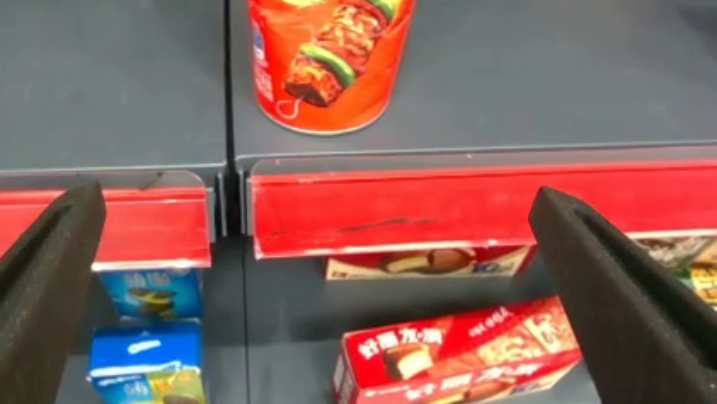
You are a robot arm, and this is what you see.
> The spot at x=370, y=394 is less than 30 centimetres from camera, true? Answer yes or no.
no
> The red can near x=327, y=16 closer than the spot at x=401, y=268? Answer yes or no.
yes
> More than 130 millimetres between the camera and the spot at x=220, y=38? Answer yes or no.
yes
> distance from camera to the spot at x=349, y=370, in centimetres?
From the lens, the spot at x=349, y=370 is about 44.9 centimetres away.
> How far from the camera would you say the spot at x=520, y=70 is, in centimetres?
Along the camera's viewing axis, the spot at x=520, y=70 is 28.4 centimetres out.
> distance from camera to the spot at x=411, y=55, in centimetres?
The spot at x=411, y=55 appears at a camera distance of 28.4 centimetres.
